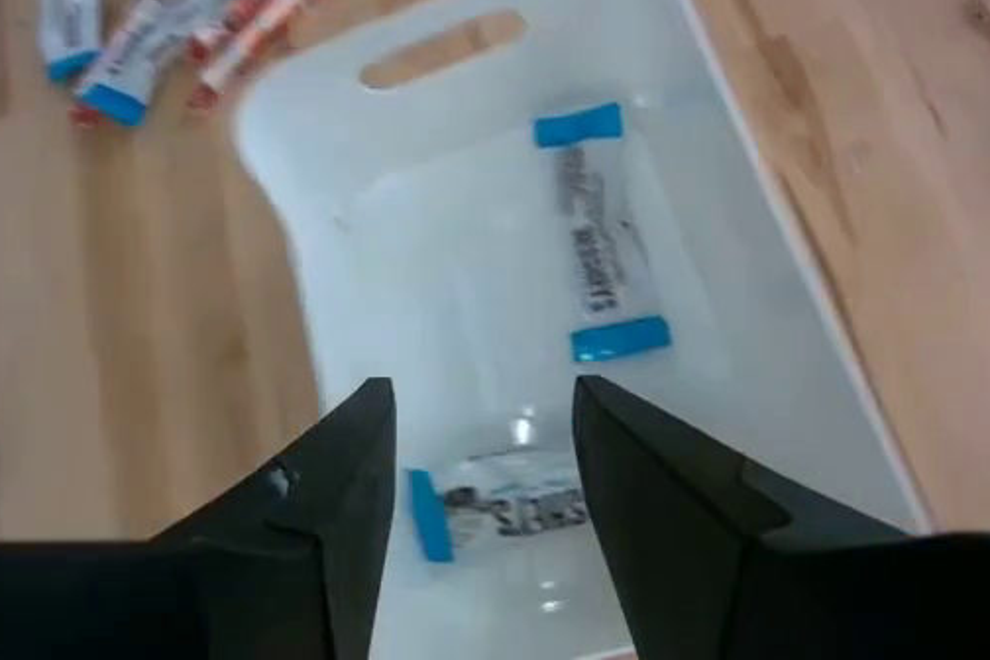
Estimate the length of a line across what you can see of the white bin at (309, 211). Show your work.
Real size: about 13.7 cm
Edge pixels: (321, 404), (788, 221)
Apparent size = sqrt((788 - 321)^2 + (404 - 221)^2) = 502 px
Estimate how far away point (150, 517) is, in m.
0.265
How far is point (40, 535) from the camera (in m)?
0.275
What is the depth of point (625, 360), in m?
0.224
